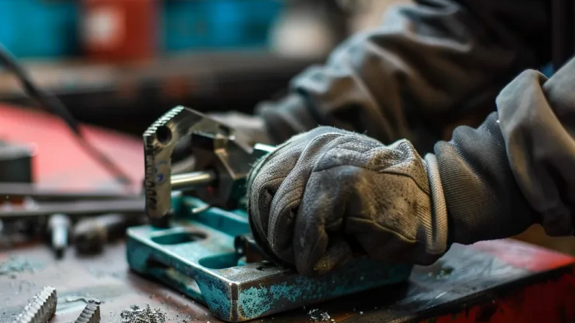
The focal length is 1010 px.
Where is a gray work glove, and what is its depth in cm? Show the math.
Location: (347, 201)
Endpoints: (248, 196), (444, 208)
Span in pixels = √((444 - 248)² + (208 - 196)²) = 196 px
Actual span ≈ 11.5 cm
Depth = focal length · actual span / span in pixels = 1010 · 11.5 / 196 = 59.3 cm
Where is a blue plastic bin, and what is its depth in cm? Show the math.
Location: (218, 21)
Endpoints: (161, 27), (280, 14)
Span in pixels = √((280 - 161)² + (27 - 14)²) = 120 px
Actual span ≈ 23.5 cm
Depth = focal length · actual span / span in pixels = 1010 · 23.5 / 120 = 197.8 cm
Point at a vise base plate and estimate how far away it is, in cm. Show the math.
Location: (228, 273)
Endpoints: (126, 244), (405, 279)
Span in pixels = √((405 - 126)² + (279 - 244)²) = 281 px
Actual span ≈ 17.6 cm
Depth = focal length · actual span / span in pixels = 1010 · 17.6 / 281 = 63.3 cm
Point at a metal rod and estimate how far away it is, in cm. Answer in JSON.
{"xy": [54, 208], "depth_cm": 76.8}
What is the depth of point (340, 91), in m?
0.770
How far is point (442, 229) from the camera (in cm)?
59.4
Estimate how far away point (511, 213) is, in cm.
60.5
